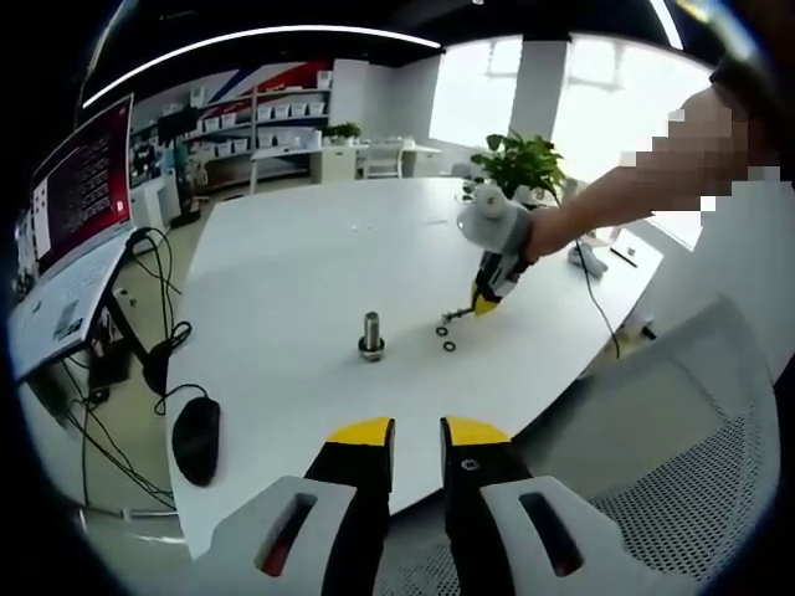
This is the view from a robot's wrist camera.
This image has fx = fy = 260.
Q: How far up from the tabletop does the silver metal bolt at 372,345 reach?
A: The silver metal bolt at 372,345 stands 0.067 meters high.
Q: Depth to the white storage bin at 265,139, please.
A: The white storage bin at 265,139 appears at a camera distance of 3.747 meters.
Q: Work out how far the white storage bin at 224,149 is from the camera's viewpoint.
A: The z-distance from the camera to the white storage bin at 224,149 is 3.356 meters.
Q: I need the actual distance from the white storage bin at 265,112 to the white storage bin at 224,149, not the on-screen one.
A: The white storage bin at 265,112 and the white storage bin at 224,149 sit about 1.045 meters from each other.
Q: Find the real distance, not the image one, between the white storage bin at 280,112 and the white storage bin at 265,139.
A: In the real scene, the white storage bin at 280,112 and the white storage bin at 265,139 are separated by 0.621 meters, point to point.
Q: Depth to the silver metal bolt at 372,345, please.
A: The estimated depth of the silver metal bolt at 372,345 from the camera is 0.337 meters.
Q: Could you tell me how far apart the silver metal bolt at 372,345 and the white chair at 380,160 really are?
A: Taking depth into account, the silver metal bolt at 372,345 and the white chair at 380,160 are 3.257 meters apart.
